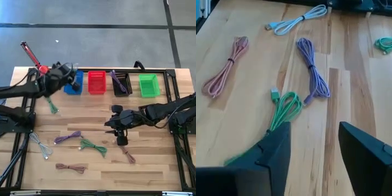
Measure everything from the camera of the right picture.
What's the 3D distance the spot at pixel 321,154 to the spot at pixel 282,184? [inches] About 8.3 in
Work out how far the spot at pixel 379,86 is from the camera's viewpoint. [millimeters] About 352 mm
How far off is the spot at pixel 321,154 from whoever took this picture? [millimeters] About 280 mm
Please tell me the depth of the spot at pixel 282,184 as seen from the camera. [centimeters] About 8.1 cm
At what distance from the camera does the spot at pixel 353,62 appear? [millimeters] About 386 mm
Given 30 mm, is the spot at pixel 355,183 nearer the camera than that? No
